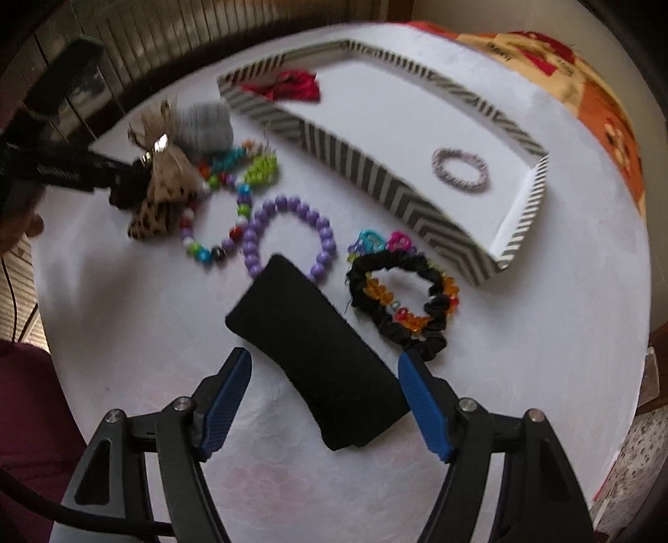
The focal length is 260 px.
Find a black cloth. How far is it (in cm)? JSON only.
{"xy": [351, 393], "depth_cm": 11.8}
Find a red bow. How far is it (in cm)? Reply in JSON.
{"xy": [293, 83], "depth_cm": 22.3}
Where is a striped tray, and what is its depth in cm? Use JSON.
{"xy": [381, 142], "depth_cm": 20.7}
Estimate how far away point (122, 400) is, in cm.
13.2
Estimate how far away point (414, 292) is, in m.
0.162
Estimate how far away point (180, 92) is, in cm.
25.3
